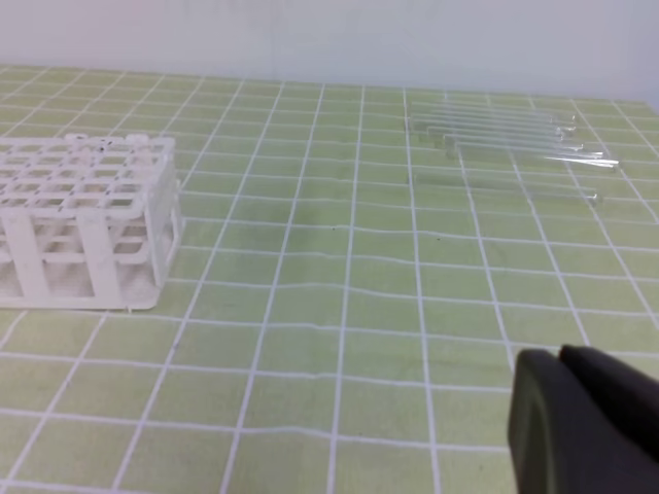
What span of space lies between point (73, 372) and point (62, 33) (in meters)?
0.559

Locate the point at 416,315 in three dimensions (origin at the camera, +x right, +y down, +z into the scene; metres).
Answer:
(0.060, 0.031, 0.383)

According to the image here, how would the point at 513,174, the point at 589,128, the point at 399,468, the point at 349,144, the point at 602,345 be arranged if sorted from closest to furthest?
the point at 399,468 → the point at 602,345 → the point at 513,174 → the point at 349,144 → the point at 589,128

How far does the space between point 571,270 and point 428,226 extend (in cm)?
10.5

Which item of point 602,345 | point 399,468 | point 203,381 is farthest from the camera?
point 602,345

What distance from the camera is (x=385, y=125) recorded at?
65.2cm

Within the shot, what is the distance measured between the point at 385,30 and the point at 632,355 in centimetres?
49.5

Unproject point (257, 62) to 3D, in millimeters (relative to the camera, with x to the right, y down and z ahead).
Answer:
(-72, -243, 754)

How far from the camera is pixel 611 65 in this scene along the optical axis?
2.373 feet

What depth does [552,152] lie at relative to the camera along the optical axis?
602 millimetres

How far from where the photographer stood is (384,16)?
714mm

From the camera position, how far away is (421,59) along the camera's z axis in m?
0.737

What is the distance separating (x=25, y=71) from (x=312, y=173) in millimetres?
422

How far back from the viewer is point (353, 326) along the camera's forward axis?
0.371 m

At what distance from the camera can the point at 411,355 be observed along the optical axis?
35.2 centimetres

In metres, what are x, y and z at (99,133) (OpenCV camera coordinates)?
(-0.209, -0.126, 0.602)

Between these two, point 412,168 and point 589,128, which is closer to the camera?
point 412,168

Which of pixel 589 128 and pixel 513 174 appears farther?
pixel 589 128

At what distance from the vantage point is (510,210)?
0.503 metres

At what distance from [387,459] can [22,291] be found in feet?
0.795

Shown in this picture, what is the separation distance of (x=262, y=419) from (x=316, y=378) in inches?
1.58

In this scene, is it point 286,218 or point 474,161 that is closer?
point 286,218

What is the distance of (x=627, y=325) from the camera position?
1.254 ft
